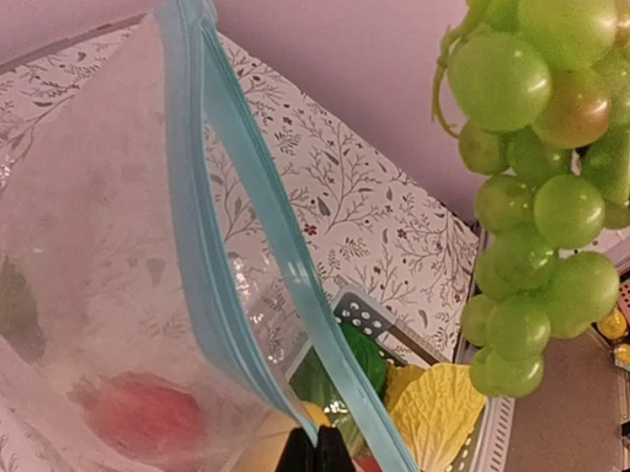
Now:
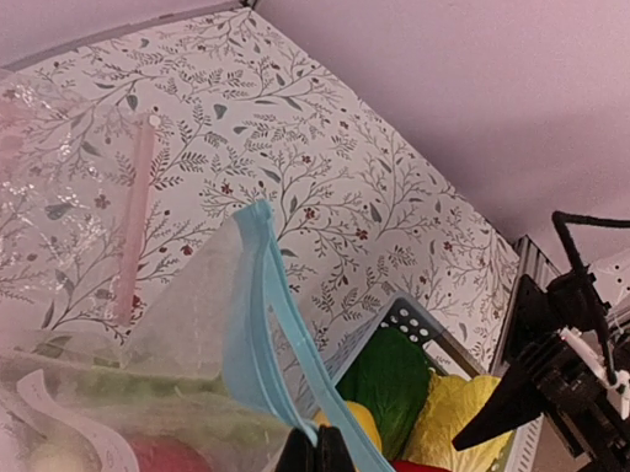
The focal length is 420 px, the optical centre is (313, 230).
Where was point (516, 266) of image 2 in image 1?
[475, 247]
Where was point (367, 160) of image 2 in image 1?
[312, 154]
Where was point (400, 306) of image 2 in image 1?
[350, 300]
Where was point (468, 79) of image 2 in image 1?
[411, 63]
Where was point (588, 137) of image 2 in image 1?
hidden
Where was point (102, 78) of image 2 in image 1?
[40, 96]
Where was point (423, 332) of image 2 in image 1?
[377, 324]
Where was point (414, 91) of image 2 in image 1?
[357, 80]
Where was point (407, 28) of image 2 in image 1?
[346, 18]
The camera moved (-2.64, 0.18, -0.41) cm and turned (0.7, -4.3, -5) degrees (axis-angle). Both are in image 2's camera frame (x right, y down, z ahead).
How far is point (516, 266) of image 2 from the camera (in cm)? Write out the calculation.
Same point in image 1: (475, 247)
Lens distortion: too large to triangulate
Depth ≈ 68.8 cm
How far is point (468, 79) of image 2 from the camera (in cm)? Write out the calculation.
Same point in image 1: (411, 63)
Lens distortion: too large to triangulate
Depth ≈ 66.2 cm
